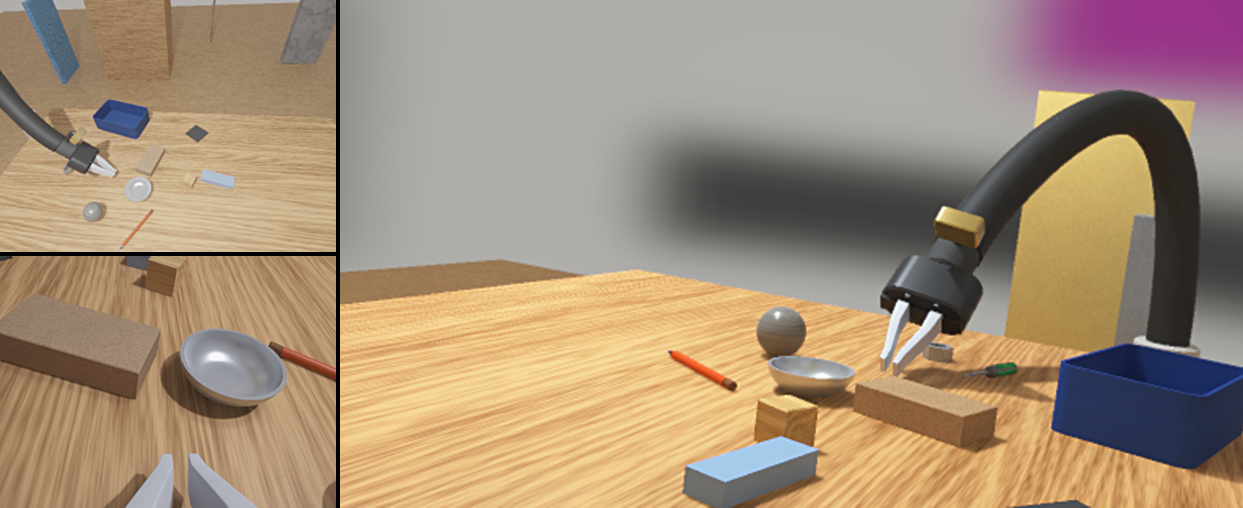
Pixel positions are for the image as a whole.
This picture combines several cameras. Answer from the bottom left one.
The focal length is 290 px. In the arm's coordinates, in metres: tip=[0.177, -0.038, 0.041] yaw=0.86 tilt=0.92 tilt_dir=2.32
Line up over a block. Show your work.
Block: at (164, 273)
Spot straight below the gripper: (174, 488)
Gap right in the image ≈ -0.006 m
Gap up in the image ≈ 0.237 m
Image right, in the arm's axes = (cos(yaw), sin(yaw)) = (cos(0.86), sin(0.86)) = (0.652, 0.758)
Image up, in the arm's axes = (-sin(yaw), cos(yaw)) = (-0.758, 0.652)
Move = gap right × image right + gap up × image up = -0.006 × (0.652, 0.758) + 0.237 × (-0.758, 0.652) = (-0.184, 0.150) m
Goal = tip + move = (0.177, -0.038) + (-0.184, 0.150) = (-0.007, 0.112) m
Length of the move = √((-0.184)² + 0.150²) = 0.237 m
Lined up before the move (within 0.02 m)? 0.237 ≥ 0.02, so no
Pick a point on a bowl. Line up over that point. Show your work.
Bowl: at (232, 367)
Spot straight below the gripper: (174, 488)
Gap right in the image ≈ 0.055 m
Gap up in the image ≈ 0.114 m
Image right, in the arm's axes = (cos(yaw), sin(yaw)) = (cos(0.86), sin(0.86)) = (0.652, 0.758)
Image up, in the arm's axes = (-sin(yaw), cos(yaw)) = (-0.758, 0.652)
Move = gap right × image right + gap up × image up = 0.055 × (0.652, 0.758) + 0.114 × (-0.758, 0.652) = (-0.051, 0.116) m
Goal = tip + move = (0.177, -0.038) + (-0.051, 0.116) = (0.126, 0.078) m
Length of the move = √((-0.051)² + 0.116²) = 0.127 m
Lined up before the move (within 0.02 m)? 0.127 ≥ 0.02, so no
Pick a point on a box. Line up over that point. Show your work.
Box: at (77, 344)
Spot straight below the gripper: (174, 488)
Gap right in the image ≈ -0.072 m
Gap up in the image ≈ 0.093 m
Image right, in the arm's axes = (cos(yaw), sin(yaw)) = (cos(0.86), sin(0.86)) = (0.652, 0.758)
Image up, in the arm's axes = (-sin(yaw), cos(yaw)) = (-0.758, 0.652)
Move = gap right × image right + gap up × image up = -0.072 × (0.652, 0.758) + 0.093 × (-0.758, 0.652) = (-0.117, 0.006) m
Goal = tip + move = (0.177, -0.038) + (-0.117, 0.006) = (0.060, -0.032) m
Length of the move = √((-0.117)² + 0.006²) = 0.117 m
Lined up before the move (within 0.02 m)? 0.117 ≥ 0.02, so no
